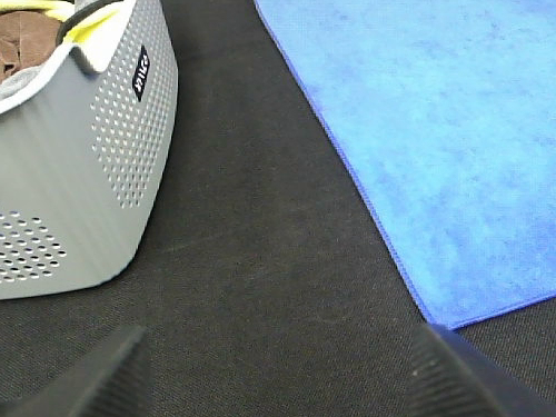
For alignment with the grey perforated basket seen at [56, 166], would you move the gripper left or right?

Left.

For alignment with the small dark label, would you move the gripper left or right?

Left.

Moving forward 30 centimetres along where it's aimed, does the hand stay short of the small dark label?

Yes.

